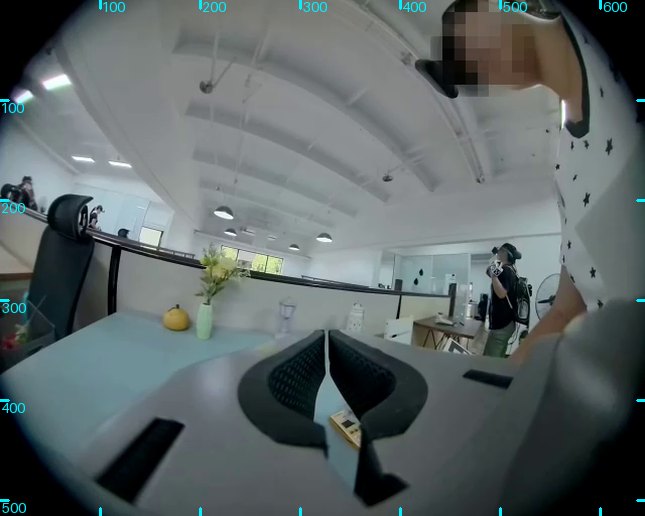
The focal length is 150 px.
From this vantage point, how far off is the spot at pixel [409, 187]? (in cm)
About 343cm

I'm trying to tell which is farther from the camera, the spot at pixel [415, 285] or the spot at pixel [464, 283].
The spot at pixel [415, 285]

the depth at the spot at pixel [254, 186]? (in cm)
About 419cm

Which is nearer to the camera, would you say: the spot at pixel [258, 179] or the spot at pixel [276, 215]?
The spot at pixel [258, 179]

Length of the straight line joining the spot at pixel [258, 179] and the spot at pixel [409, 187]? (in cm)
About 405cm

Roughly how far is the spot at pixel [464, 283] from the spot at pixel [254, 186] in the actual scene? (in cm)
About 688cm

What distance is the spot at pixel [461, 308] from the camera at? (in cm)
About 329cm

